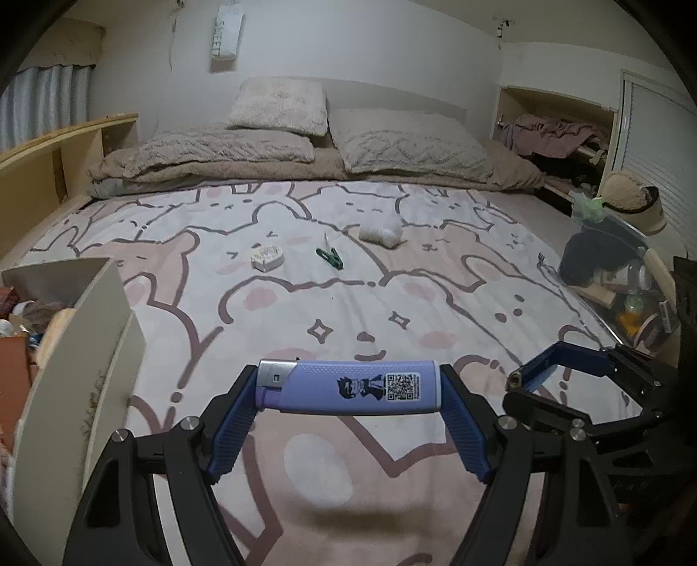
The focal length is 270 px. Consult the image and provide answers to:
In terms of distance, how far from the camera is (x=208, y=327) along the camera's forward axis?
28.3cm

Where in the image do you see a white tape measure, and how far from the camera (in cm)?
[267,256], 38.7 cm

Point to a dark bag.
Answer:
[597,257]

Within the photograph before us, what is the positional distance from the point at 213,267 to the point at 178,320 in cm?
12.4

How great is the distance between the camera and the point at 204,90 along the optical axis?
2.661 feet

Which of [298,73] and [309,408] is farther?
[298,73]

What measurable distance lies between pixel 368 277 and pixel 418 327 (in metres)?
0.12

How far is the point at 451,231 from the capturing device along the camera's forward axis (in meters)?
0.57

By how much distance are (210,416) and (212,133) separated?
3.232 ft

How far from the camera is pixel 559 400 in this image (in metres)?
0.22

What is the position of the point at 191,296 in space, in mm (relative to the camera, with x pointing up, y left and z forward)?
(4, 210, 323)

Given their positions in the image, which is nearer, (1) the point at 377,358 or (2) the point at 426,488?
(2) the point at 426,488

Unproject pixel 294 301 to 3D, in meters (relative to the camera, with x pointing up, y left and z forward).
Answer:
(-0.003, 0.063, 0.328)

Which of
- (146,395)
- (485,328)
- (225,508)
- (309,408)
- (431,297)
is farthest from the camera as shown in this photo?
(431,297)

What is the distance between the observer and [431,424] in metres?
0.21

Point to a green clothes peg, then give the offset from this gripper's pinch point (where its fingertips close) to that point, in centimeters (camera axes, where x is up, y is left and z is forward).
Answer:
(330,257), offset (9.9, 2.3, 27.6)

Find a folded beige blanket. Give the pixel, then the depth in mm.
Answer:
[209, 160], 690 mm

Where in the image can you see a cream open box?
[73,348]

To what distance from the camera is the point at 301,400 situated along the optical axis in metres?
0.10

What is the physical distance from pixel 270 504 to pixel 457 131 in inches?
52.98

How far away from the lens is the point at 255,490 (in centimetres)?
15.2

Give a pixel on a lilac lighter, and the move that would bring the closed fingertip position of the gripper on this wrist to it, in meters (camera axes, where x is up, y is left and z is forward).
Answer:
(348, 385), offset (0.000, -0.001, -0.025)

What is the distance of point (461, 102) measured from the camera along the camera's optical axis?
1102 millimetres
